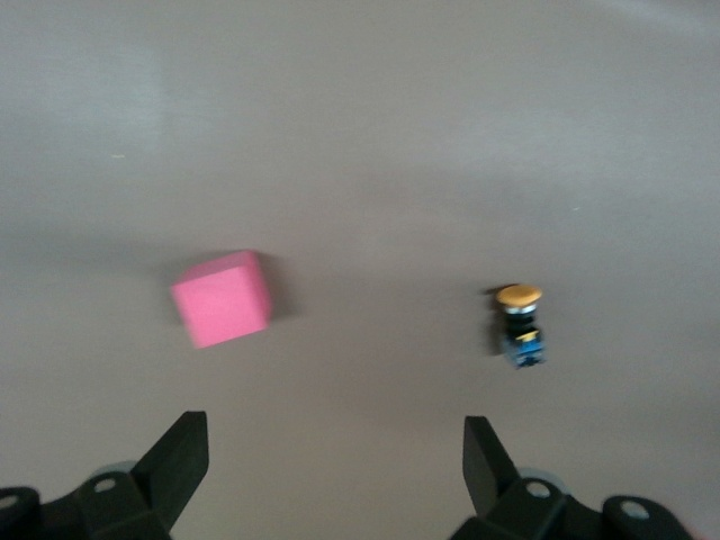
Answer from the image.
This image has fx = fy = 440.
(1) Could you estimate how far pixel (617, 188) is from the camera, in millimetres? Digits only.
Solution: 434
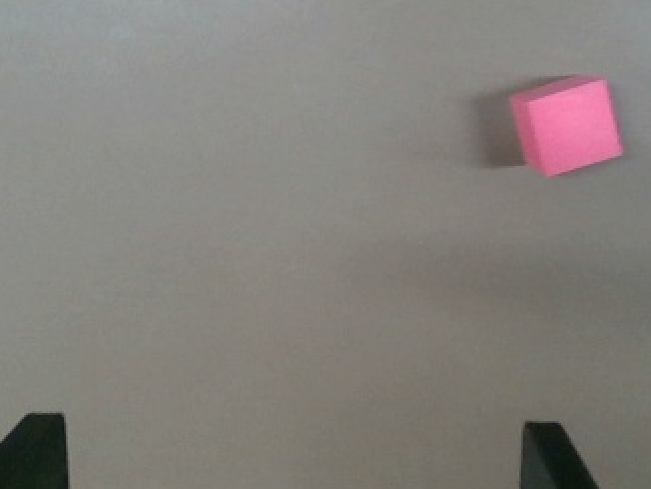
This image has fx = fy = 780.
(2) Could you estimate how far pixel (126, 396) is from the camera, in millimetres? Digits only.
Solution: 691
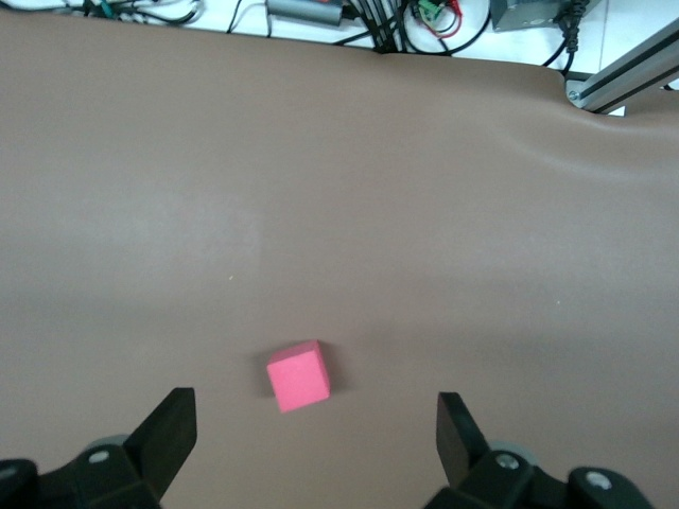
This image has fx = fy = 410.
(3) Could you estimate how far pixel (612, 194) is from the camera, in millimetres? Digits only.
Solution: 537
